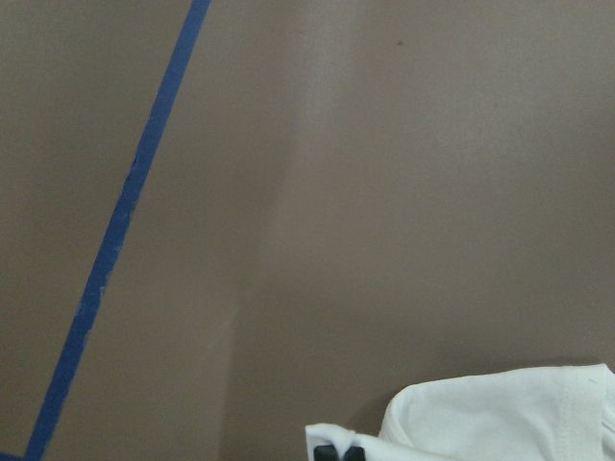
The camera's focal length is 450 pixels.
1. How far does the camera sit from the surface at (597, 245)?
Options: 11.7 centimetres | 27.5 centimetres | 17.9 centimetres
27.5 centimetres
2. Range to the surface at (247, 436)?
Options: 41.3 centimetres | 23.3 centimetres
23.3 centimetres
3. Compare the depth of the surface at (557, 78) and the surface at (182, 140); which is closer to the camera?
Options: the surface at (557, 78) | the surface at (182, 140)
the surface at (182, 140)
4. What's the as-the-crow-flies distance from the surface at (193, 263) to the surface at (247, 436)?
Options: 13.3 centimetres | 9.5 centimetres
9.5 centimetres
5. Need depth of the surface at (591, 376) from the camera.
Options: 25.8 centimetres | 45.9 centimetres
25.8 centimetres
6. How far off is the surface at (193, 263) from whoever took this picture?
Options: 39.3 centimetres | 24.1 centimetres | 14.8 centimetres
24.1 centimetres
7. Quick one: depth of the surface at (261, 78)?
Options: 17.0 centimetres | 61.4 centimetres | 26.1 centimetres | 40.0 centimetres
26.1 centimetres
